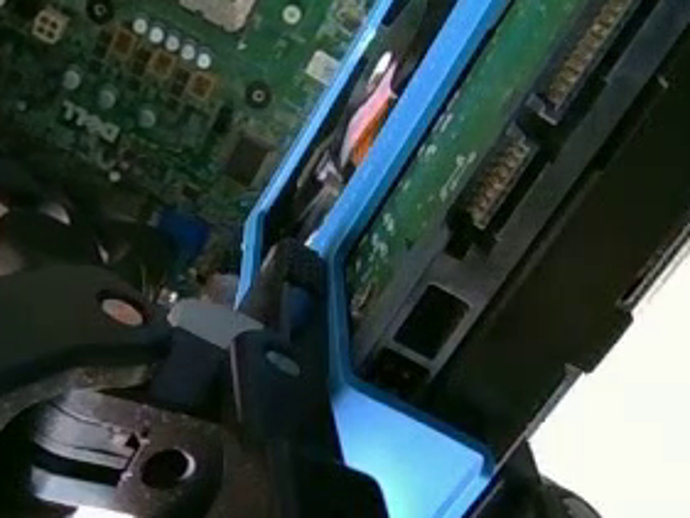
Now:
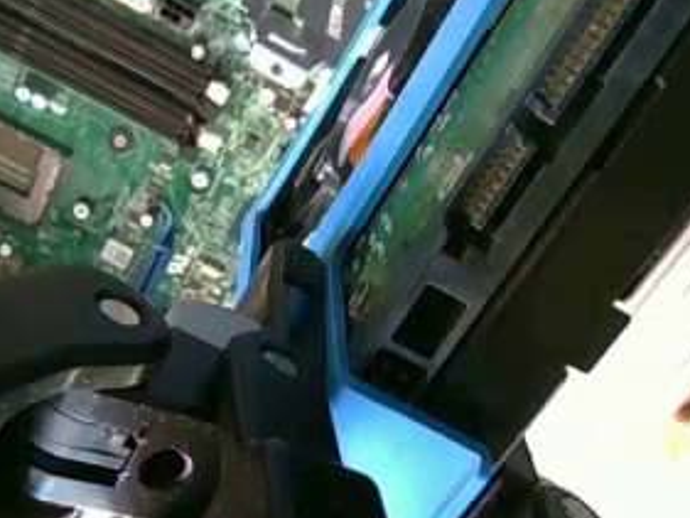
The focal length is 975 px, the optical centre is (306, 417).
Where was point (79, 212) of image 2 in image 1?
[289, 16]
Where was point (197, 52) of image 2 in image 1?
out of view
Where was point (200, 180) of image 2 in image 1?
out of view
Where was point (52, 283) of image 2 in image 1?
on the gripper
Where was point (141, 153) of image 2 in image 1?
out of view
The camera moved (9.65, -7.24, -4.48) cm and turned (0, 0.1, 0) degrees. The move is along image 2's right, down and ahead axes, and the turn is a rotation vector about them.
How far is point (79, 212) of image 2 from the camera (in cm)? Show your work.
Same point in image 1: (289, 16)
Lens distortion: small
With the camera's turn undone = (289, 16) rotated by (0, -0.1, 0) degrees = (287, 16)
Disparity in x = 287 - 79 = 208 px
Pixels from centre = 287 - 306 = -19 px
Depth = (focal length * move right - pixels from centre * move ahead) / disparity = (975 * 9.65 - (-19) * (-4.48)) / 208 = (9408.75 - 85.12) / 208 = 9323.63 / 208 = 44.8 cm
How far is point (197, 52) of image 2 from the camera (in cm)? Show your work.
Same point in image 1: out of view, so can't triangulate
Depth by eye ≈ 39.8 cm
